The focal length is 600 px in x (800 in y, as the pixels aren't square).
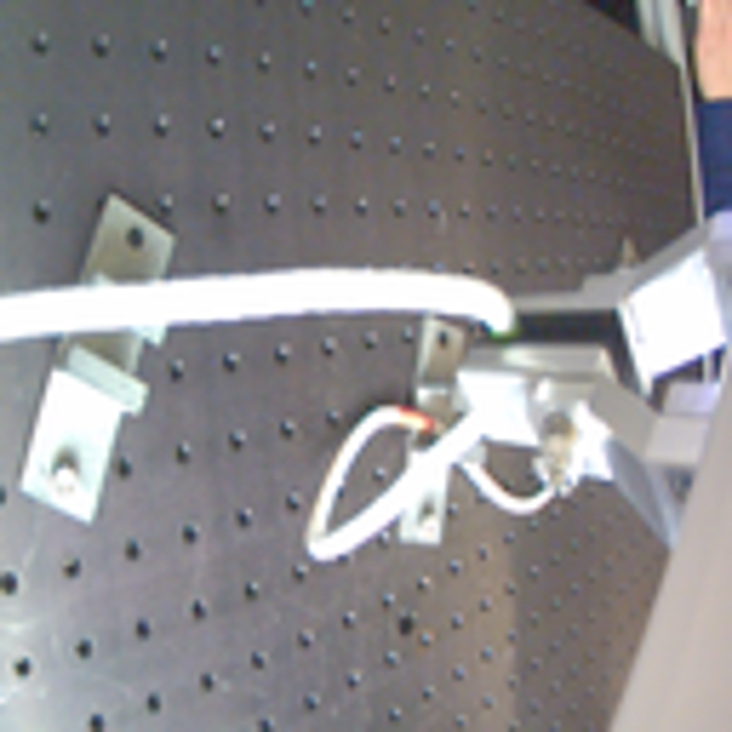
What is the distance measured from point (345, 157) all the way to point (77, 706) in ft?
0.704

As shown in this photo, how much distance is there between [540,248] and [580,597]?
190 mm

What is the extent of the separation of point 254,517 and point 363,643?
0.257 feet

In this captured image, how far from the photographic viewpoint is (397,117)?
0.985 feet

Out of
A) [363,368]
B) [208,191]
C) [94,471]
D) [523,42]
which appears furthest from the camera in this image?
[523,42]

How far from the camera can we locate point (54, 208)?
7.81 inches

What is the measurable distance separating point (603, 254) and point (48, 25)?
382mm

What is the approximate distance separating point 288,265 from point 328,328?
29mm

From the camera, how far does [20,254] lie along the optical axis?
0.191m

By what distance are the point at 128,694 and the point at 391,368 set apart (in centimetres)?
16.6

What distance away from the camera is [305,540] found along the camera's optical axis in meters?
0.263

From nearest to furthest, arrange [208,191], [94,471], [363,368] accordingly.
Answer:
[94,471] → [208,191] → [363,368]

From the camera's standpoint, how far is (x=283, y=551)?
256 mm

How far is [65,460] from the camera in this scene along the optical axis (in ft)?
0.649

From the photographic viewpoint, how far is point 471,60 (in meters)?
0.337

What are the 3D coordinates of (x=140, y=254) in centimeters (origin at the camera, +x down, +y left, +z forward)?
(-3.1, 8.4, 21.6)

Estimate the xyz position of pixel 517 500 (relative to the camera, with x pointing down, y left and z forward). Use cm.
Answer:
(6.2, -9.5, 35.3)

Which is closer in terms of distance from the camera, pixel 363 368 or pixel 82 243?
pixel 82 243

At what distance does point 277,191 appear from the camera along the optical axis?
0.841 ft

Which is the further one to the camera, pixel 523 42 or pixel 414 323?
pixel 523 42

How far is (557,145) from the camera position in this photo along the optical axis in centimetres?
39.1

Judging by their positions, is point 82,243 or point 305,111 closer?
point 82,243

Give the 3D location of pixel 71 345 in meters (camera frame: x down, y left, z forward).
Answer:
(-0.005, 0.095, 0.183)
